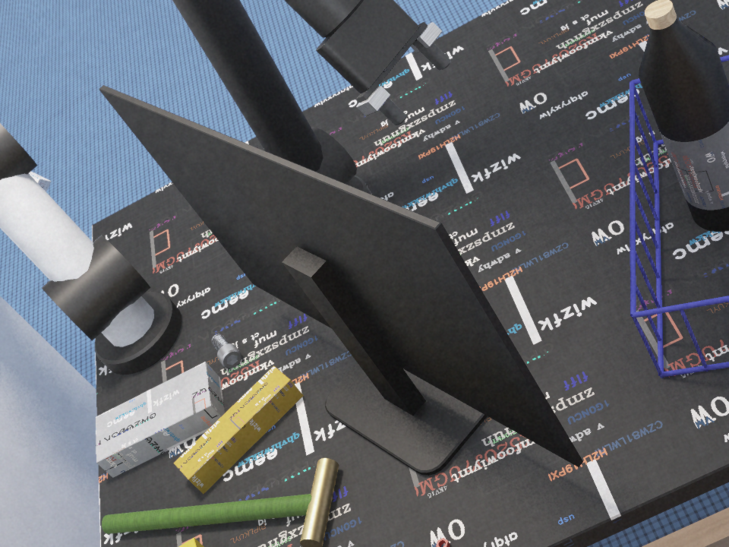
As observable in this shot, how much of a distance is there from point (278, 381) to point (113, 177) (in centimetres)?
199.0

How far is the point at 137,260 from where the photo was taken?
1.934 metres

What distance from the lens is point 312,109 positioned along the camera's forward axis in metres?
1.995

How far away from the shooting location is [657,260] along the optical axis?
1422mm

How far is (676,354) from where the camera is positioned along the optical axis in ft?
4.360

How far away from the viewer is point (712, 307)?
4.428ft

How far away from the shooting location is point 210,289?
5.889ft

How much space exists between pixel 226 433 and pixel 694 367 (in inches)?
23.50

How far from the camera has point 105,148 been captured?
3516 millimetres

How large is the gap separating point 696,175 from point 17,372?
126.1 centimetres

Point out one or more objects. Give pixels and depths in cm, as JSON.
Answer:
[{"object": "monitor", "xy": [361, 291], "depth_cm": 126.7}, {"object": "hammer", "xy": [243, 510], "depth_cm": 143.7}]

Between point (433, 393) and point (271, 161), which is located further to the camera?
point (433, 393)

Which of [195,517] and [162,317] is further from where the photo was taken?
[162,317]

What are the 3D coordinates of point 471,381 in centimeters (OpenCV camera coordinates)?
(11.4, 11.4, 123.4)

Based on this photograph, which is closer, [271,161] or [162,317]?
[271,161]

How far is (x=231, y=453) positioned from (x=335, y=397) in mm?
154

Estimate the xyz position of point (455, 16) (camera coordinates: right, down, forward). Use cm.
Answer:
(24.3, -68.9, 313.2)

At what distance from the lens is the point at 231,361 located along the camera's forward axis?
1653mm
